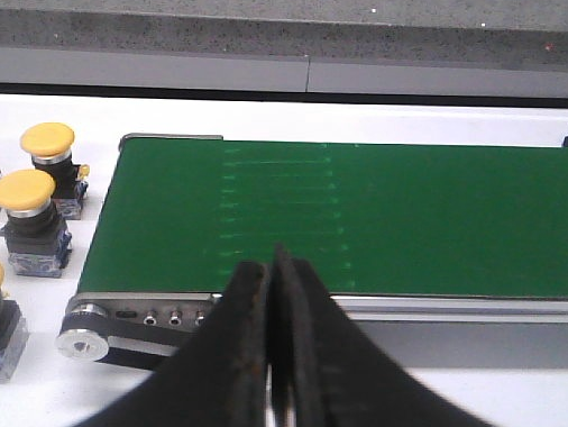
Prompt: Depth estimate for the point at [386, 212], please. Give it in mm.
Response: 379 mm

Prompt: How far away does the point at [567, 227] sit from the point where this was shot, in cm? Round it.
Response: 38 cm

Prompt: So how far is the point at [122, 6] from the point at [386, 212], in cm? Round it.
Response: 34 cm

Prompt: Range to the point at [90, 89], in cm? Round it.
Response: 59 cm

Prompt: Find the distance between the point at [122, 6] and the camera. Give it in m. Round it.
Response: 0.53 m

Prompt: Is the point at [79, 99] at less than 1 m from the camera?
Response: yep

